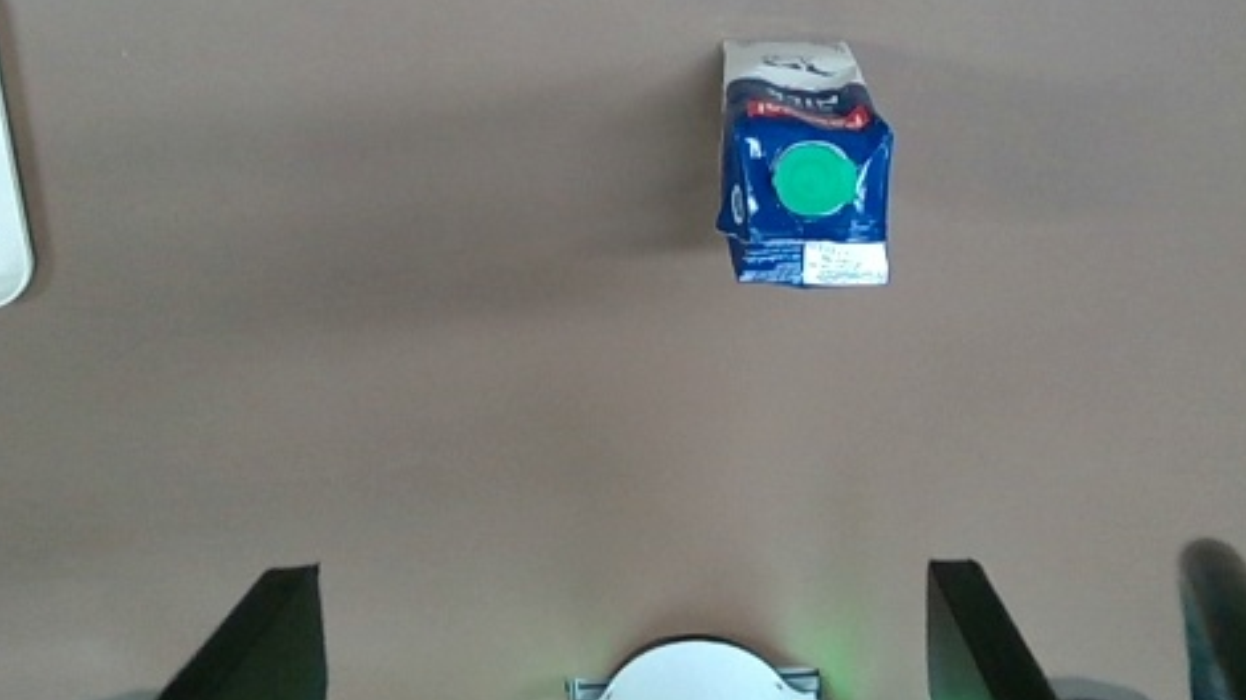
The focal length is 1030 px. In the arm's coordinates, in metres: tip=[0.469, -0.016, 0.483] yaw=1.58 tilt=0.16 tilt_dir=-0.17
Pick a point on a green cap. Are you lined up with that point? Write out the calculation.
Green cap: at (812, 173)
Spot straight below the gripper: (688, 90)
Gap right in the picture: about 0.057 m
Gap up in the picture: about -0.004 m
Picture right, in the arm's axes = (cos(yaw), sin(yaw)) = (cos(1.58), sin(1.58)) = (-0.009, 1.000)
Picture up, in the arm's axes = (-sin(yaw), cos(yaw)) = (-1.000, -0.009)
Move = gap right * picture right + gap up * picture up = 0.057 * (-0.009, 1.000) + (-0.004) * (-1.000, -0.009) = (0.003, 0.057) m
Goal = tip + move = (0.469, -0.016) + (0.003, 0.057) = (0.472, 0.041) m
Length of the move = sqrt(0.003^2 + 0.057^2) = 0.057 m
Lined up (within 0.02 m)? 0.057 >= 0.02, so no
